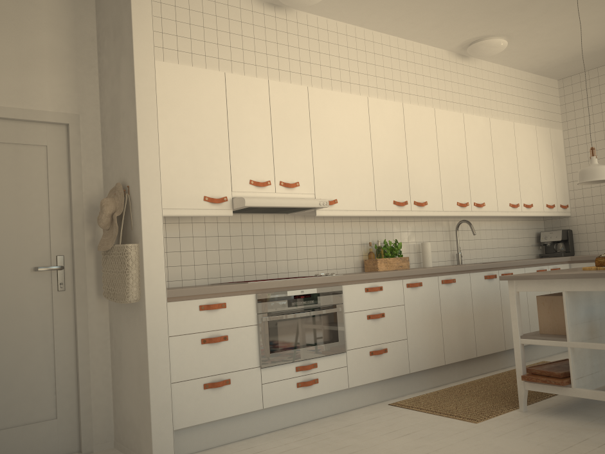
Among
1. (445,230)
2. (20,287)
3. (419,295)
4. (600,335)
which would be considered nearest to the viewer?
(20,287)

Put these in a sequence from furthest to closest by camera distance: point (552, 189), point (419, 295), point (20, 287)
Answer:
point (552, 189) > point (419, 295) > point (20, 287)

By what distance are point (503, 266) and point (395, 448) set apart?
2446mm

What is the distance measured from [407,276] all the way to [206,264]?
151 centimetres

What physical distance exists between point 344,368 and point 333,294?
1.66 feet

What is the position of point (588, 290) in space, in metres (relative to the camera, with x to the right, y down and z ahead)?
(1.64, 0.36, 3.25)

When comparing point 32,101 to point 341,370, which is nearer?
point 32,101

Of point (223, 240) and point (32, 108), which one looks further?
point (223, 240)

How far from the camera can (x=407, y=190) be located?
472cm

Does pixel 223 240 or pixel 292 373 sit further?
pixel 223 240

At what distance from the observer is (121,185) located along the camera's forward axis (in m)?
3.23

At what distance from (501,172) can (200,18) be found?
327 cm

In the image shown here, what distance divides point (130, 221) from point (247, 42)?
5.08ft

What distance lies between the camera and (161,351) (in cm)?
305

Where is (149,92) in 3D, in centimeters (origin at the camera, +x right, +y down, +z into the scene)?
(-84, -74, 316)

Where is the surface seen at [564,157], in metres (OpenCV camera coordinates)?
(2.89, -0.77, 6.26)

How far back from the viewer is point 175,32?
3606mm

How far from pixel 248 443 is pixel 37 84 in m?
2.46

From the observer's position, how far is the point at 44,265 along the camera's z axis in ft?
11.0

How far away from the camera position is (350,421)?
3.65m

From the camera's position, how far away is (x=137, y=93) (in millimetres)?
3117

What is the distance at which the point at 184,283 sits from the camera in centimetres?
382

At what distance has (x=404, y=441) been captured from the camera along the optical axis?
10.4 feet
